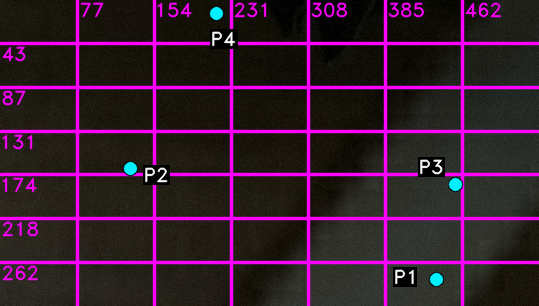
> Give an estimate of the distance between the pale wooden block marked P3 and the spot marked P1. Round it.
2 centimeters
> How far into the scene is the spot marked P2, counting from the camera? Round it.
23 centimeters
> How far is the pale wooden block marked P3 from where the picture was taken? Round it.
21 centimeters
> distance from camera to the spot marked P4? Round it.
24 centimeters
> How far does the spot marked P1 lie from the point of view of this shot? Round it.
21 centimeters
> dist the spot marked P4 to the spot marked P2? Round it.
4 centimeters
